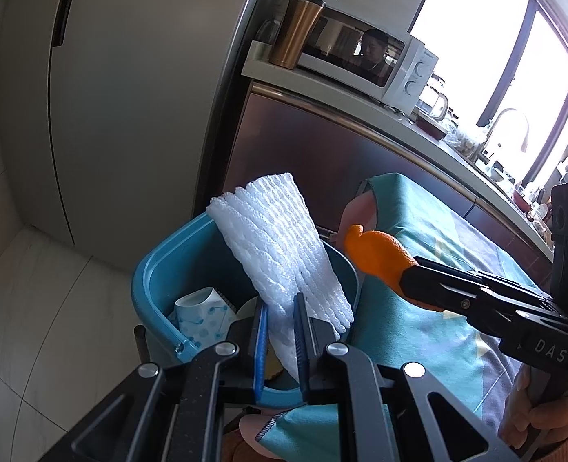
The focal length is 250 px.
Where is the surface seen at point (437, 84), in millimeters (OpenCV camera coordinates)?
(633, -607, 761)

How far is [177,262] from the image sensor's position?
24.6cm

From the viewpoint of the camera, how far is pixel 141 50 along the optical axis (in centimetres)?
34.5

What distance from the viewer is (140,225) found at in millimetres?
647

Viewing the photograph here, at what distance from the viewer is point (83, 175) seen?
0.537m

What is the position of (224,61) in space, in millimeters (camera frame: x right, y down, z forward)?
(-108, -312, 378)

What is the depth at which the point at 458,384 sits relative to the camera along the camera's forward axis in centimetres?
14.7

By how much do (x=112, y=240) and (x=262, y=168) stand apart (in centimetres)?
55.4

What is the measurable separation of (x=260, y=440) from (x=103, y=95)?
2.165ft

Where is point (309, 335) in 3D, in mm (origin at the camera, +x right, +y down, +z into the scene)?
(9, 39, 87)

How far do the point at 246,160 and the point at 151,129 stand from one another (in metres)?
0.249

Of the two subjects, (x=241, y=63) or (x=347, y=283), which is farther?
(x=241, y=63)

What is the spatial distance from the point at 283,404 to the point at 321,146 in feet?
1.779

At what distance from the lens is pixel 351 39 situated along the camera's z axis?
539mm

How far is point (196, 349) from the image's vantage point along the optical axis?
16.6 centimetres

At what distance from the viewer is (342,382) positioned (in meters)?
0.066

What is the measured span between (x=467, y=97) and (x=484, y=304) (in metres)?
1.473

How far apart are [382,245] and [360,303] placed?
11.9 centimetres

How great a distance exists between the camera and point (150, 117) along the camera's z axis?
1.459ft

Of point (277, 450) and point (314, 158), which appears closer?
point (277, 450)

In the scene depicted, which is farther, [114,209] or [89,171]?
[114,209]

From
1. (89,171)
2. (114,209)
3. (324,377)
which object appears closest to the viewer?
(324,377)

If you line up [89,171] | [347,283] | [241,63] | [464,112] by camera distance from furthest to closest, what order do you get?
[464,112], [89,171], [241,63], [347,283]
